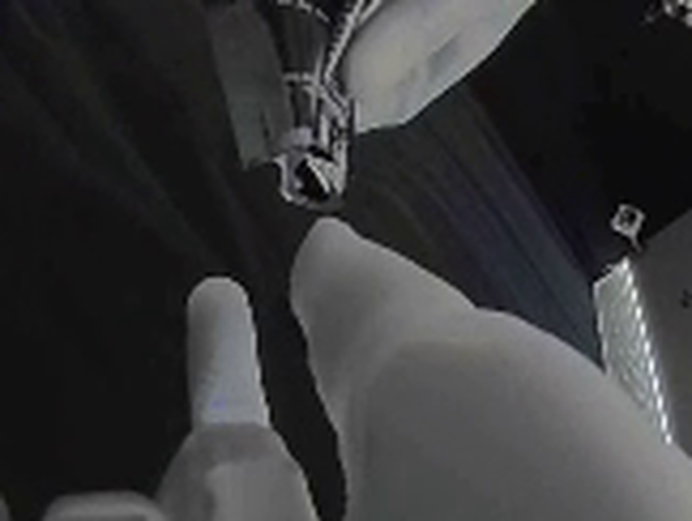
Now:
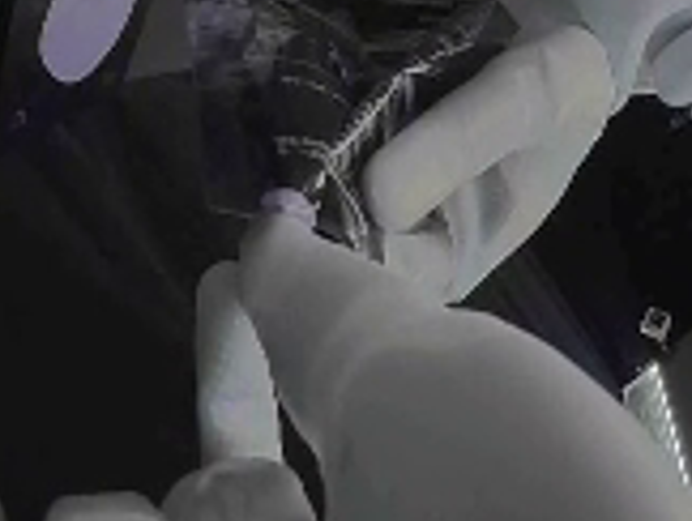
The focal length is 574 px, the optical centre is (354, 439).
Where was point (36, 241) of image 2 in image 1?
[2, 123]
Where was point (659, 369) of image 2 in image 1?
[630, 266]
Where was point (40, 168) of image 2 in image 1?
[5, 52]
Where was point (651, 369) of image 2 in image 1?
[621, 266]
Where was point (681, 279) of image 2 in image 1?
[655, 183]
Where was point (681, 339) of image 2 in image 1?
[652, 237]
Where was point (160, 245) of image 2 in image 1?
[127, 125]
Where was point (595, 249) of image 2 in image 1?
[567, 141]
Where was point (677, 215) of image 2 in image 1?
[650, 111]
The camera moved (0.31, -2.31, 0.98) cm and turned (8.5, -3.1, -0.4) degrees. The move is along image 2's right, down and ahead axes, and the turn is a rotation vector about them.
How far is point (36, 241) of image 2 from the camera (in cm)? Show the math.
In image 1: (2, 123)
Lens distortion: too large to triangulate
Depth by eye ≈ 64.3 cm
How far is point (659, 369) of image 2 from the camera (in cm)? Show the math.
In image 1: (630, 266)
Lens distortion: too large to triangulate
Depth by eye ≈ 268.7 cm
